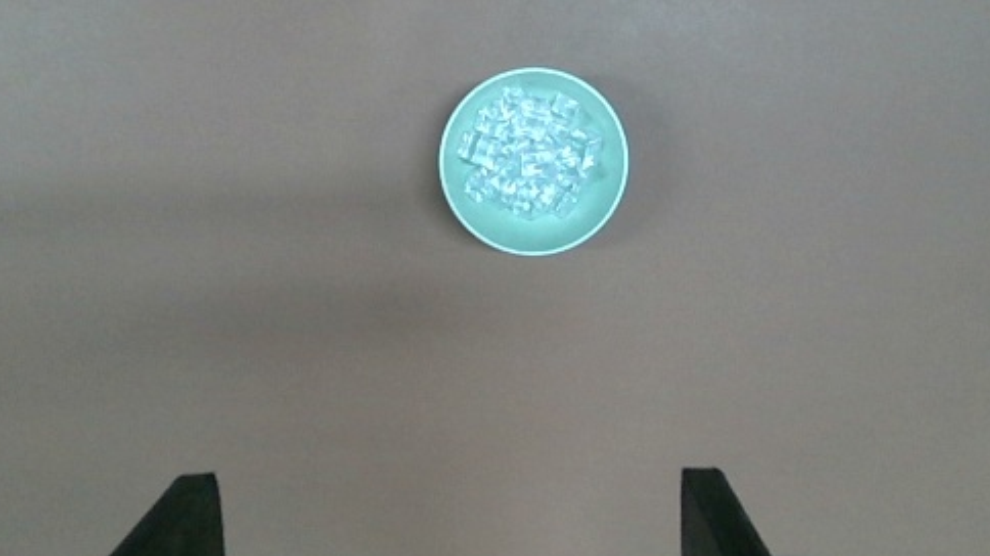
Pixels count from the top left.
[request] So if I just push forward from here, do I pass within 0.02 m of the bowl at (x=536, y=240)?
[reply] no
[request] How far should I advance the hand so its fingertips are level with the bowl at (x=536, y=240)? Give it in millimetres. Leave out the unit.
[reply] 427
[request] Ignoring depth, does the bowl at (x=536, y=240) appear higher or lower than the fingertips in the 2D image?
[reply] higher
